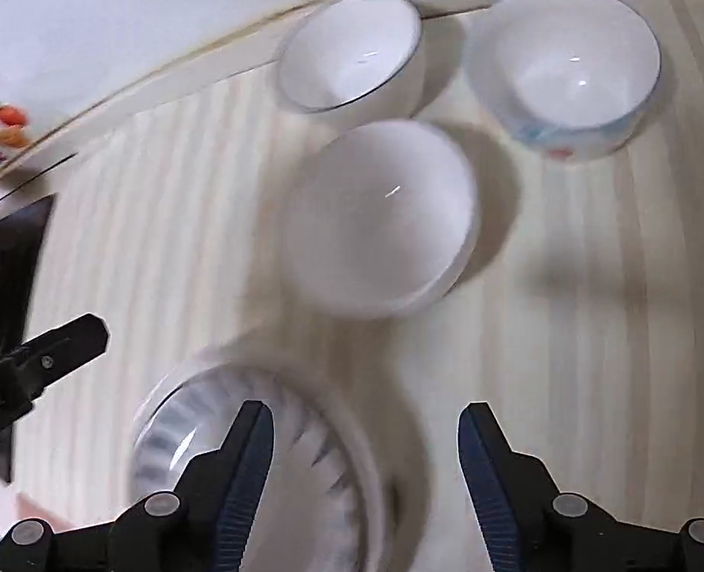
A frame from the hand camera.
The image puts the plain white bowl seen at (383, 216) at a depth of 31.1cm.
The dark-rimmed white bowl seen at (352, 51) has a depth from the camera of 34.1cm.
From the viewpoint of this photo, the spot at pixel (560, 85) is 28.0cm away.
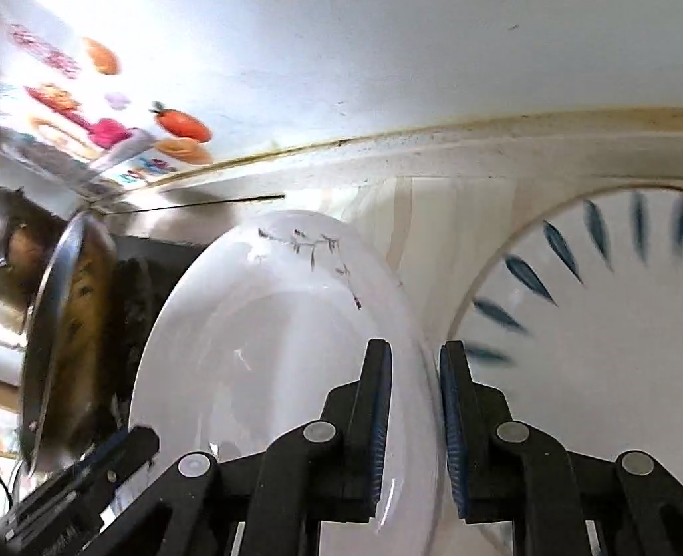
The image puts the spot at pixel (239, 6) at a depth of 16.8cm.
The spot at pixel (388, 247) has a depth from the camera of 27.9cm.
From the viewpoint of this photo, the spot at pixel (441, 200) is 25.8cm away.
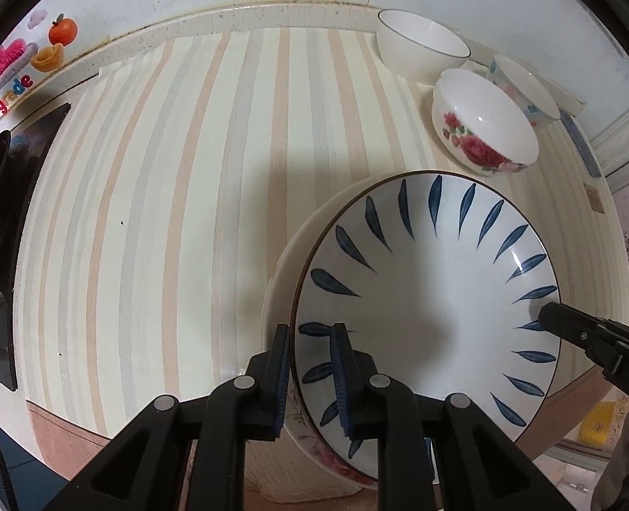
The image puts the plain white bowl seen at (419, 56) at a depth of 21.6cm.
The striped counter seen at (178, 185) has a depth from the camera of 19.8cm.
From the viewpoint of this photo, the spot at pixel (365, 75) is 24.9cm away.
